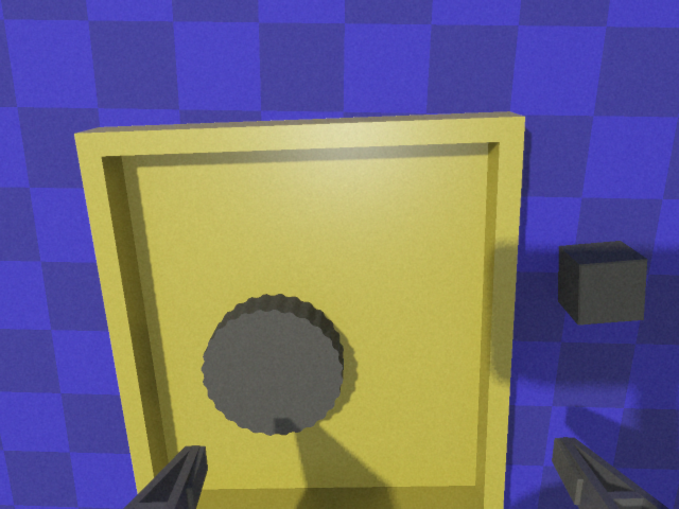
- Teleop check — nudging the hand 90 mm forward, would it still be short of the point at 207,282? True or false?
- False.
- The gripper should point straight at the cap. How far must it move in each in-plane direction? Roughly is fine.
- Left: 32 mm, then up: 1 mm.
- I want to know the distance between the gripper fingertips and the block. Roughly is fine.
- Approximately 87 mm.
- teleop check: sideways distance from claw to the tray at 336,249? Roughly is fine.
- Left: 11 mm.
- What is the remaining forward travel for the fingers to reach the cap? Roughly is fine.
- Approximately 45 mm.
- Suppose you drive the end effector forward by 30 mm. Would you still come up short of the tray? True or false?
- True.
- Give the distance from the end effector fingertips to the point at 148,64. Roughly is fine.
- Approximately 137 mm.
